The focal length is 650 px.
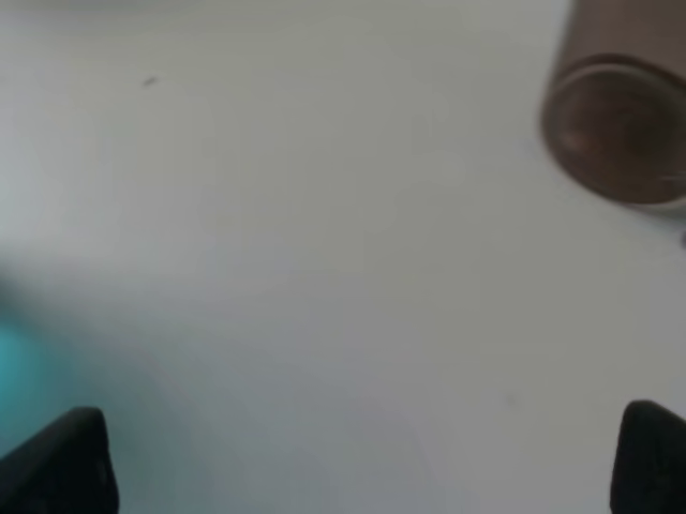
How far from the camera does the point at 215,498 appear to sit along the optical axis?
18.0 cm

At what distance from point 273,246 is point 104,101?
85 mm

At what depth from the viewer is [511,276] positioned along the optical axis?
209 millimetres

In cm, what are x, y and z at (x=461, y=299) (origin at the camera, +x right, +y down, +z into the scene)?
(3.7, 1.3, 20.9)

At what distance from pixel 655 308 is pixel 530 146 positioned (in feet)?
0.230

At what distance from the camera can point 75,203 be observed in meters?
0.218

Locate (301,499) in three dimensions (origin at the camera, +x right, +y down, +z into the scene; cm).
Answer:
(-1.2, 6.6, 18.1)

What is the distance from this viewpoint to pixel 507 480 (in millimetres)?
183

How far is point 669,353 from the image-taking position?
0.198m

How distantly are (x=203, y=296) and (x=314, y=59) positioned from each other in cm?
10.4

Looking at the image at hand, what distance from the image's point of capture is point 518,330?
0.202m

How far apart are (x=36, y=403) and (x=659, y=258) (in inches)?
7.67

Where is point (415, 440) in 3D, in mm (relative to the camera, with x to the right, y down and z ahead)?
(20, 53, 189)

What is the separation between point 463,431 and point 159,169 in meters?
0.132

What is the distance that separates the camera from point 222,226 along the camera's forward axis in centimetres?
21.8

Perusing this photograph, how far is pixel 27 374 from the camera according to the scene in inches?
7.57

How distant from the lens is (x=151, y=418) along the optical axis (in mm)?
189

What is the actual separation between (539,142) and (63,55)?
6.96 inches
